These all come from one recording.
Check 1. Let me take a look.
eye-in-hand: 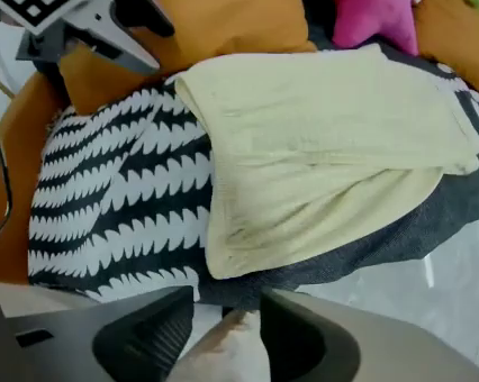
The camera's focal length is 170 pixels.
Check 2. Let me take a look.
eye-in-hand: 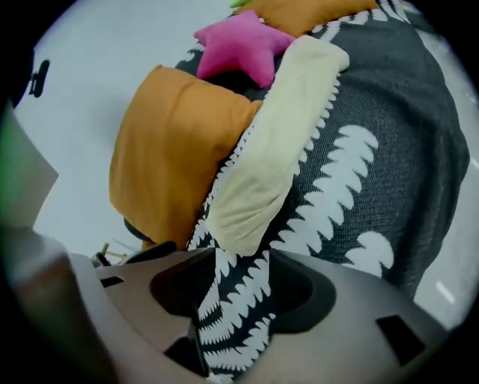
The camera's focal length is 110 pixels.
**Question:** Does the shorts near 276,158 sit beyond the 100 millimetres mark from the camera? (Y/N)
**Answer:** Y.

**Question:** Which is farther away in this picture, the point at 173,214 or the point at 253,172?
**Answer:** The point at 173,214.

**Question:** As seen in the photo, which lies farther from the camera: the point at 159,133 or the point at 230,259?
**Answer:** The point at 159,133.

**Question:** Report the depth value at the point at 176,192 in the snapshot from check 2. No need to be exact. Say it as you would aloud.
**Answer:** Two hundred forty-eight millimetres.

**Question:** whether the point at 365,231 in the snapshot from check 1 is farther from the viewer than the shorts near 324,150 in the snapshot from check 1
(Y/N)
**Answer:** N.

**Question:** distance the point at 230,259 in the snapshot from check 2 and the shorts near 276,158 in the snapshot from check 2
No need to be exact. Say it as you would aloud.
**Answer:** One hundred sixty-five millimetres.

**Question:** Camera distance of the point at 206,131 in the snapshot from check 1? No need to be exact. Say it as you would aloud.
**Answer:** Two hundred thirteen millimetres.

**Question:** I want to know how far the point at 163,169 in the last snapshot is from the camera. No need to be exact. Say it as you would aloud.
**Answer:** Two hundred twenty-three millimetres.

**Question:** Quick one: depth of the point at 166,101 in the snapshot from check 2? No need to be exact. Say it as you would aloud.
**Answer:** One hundred eighty-one millimetres.

